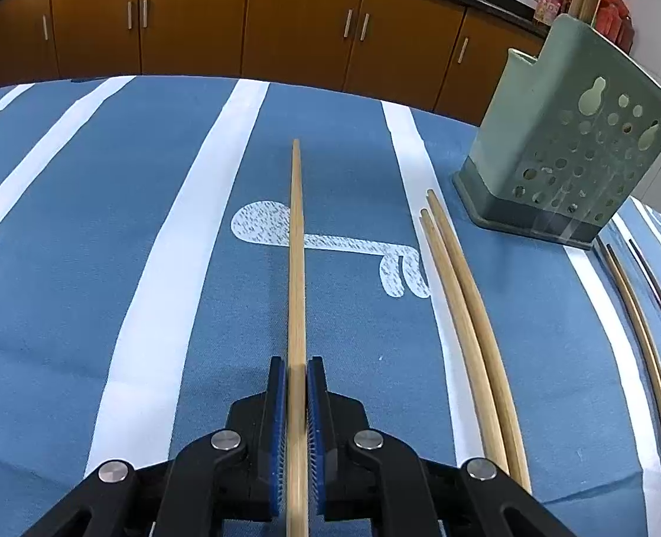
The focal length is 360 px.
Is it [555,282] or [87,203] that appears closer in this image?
[87,203]

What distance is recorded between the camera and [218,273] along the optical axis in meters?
0.15

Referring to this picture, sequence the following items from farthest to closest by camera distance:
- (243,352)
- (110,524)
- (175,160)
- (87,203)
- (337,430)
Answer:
(175,160) → (87,203) → (243,352) → (337,430) → (110,524)

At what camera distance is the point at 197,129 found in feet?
0.74

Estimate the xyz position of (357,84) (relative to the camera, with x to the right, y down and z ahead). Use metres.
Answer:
(0.111, -0.683, 1.233)

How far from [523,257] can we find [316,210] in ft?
0.44

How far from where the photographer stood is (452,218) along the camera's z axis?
0.717ft

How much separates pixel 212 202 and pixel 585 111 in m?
0.21

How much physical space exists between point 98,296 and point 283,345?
81mm

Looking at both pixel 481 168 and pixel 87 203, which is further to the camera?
pixel 481 168

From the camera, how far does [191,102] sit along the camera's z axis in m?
0.25

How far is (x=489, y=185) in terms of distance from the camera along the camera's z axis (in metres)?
0.21

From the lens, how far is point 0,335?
10.4cm

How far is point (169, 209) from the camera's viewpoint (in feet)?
0.56

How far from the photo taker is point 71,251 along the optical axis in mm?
140

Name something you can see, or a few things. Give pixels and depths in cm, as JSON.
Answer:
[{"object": "green holder", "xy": [575, 143], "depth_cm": 17.0}]

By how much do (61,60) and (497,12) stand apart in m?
1.65

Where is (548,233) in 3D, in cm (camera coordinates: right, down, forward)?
(15.7, -2.6, 22.8)
